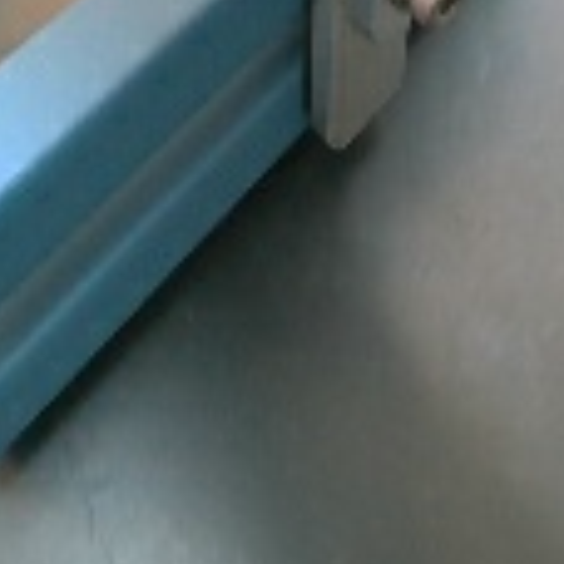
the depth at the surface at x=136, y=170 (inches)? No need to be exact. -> Roughly 5 in.
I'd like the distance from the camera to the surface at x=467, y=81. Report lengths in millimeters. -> About 162 mm from the camera.
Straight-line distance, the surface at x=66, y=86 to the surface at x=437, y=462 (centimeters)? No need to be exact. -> It's about 8 cm.
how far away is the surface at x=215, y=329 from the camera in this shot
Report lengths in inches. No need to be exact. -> About 5 in from the camera.
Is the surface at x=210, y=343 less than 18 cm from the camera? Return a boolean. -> True
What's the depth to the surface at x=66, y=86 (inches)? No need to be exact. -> It's about 4 in away.
